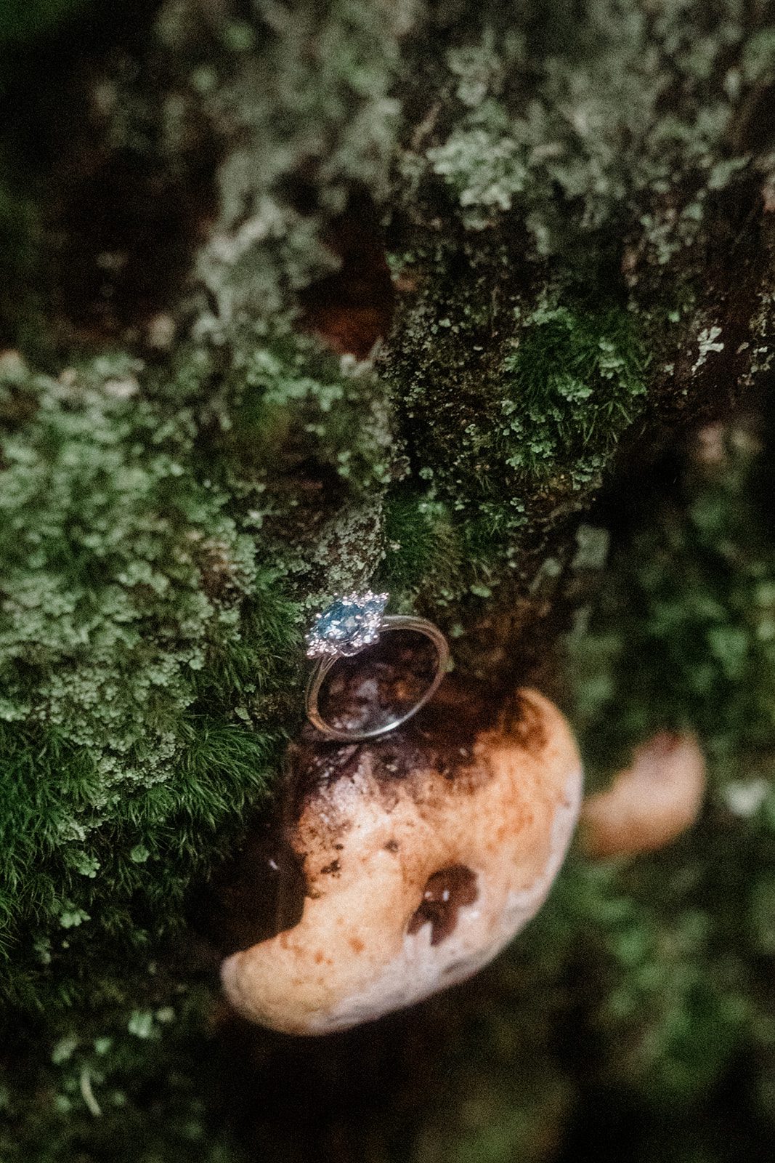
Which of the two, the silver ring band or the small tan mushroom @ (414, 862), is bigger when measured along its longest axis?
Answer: The small tan mushroom, at its longest.
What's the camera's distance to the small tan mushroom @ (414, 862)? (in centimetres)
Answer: The camera is 10.6cm from the small tan mushroom @ (414, 862).
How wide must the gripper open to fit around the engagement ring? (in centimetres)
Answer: That'd be about 1.7cm.
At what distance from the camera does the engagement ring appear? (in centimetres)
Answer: It's about 11.1cm away.
